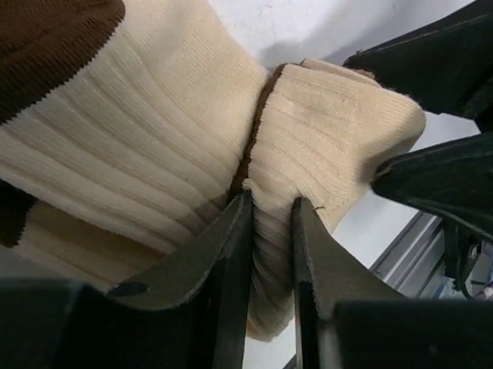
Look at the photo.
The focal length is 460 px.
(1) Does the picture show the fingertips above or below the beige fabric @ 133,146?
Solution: Below.
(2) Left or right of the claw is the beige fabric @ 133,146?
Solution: Left.
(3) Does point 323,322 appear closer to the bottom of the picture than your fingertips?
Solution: Yes.
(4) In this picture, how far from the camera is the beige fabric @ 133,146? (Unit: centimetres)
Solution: 11.4 centimetres.
